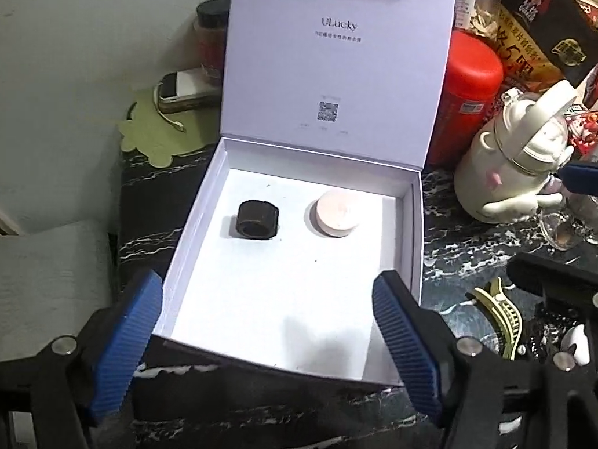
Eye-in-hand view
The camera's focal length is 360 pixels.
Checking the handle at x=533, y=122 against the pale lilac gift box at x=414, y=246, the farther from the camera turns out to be the pale lilac gift box.
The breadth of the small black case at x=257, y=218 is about 4.3 centimeters.
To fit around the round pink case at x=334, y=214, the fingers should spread 5.3 centimeters.
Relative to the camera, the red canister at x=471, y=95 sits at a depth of 33.2 centimeters.
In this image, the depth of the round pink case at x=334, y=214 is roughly 37.5 centimeters.
